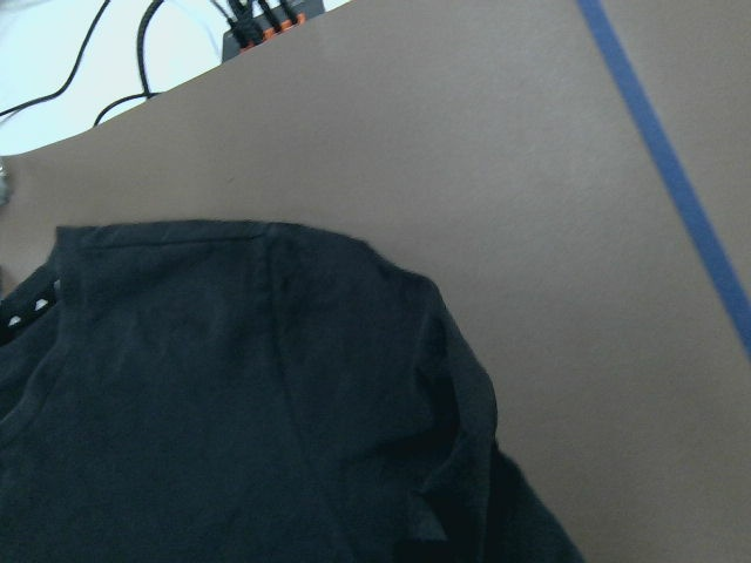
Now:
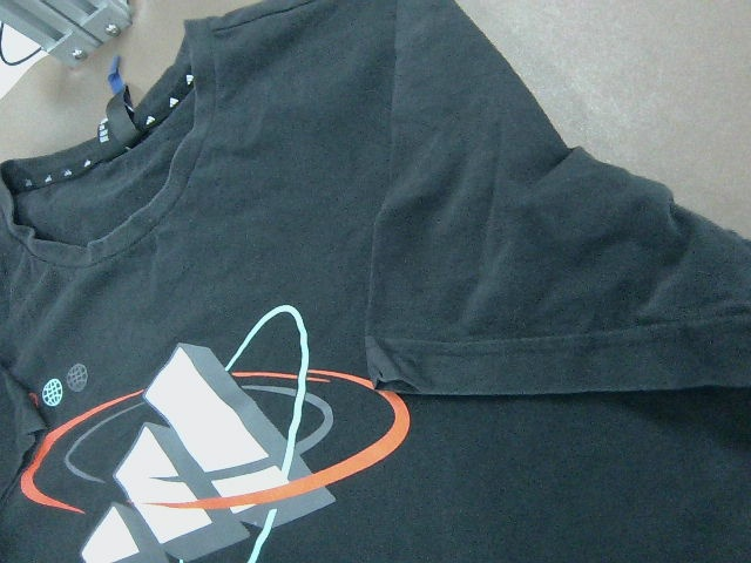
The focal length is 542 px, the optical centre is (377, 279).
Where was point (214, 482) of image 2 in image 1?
out of view
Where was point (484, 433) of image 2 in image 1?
out of view
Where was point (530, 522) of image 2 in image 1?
out of view
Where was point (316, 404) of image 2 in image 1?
out of view
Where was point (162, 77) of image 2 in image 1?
[31, 277]
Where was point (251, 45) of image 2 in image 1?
[122, 271]
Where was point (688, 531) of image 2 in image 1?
out of view
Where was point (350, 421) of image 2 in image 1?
out of view
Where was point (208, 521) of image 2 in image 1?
out of view
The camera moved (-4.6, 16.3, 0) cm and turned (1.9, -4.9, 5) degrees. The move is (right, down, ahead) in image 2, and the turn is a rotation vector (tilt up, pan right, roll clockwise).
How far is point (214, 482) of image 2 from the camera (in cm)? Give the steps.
Match in image 1: out of view, so can't triangulate
Estimated depth ≈ 28.9 cm
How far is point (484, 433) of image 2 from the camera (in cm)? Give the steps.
Match in image 1: out of view, so can't triangulate
Estimated depth ≈ 24.3 cm
